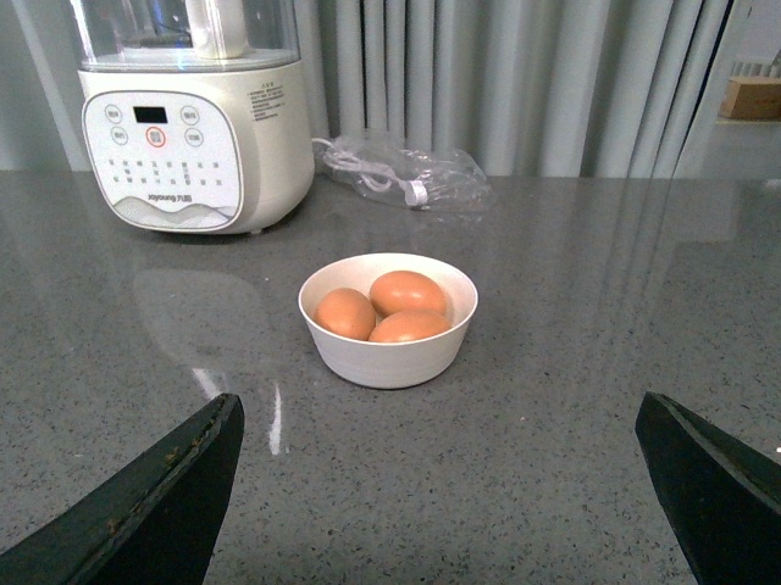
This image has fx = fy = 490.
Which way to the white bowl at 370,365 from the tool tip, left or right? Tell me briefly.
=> Aligning the TCP with the white bowl at 370,365 requires a shift to the left.
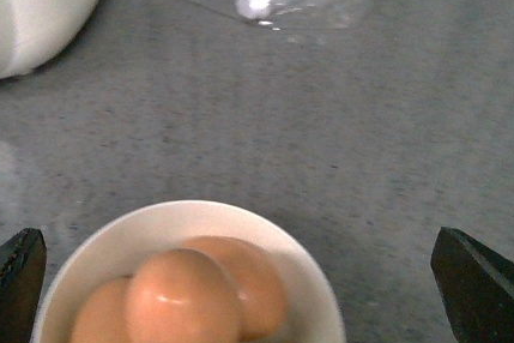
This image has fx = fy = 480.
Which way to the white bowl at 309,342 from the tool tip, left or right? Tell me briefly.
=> Aligning the TCP with the white bowl at 309,342 requires a shift to the right.
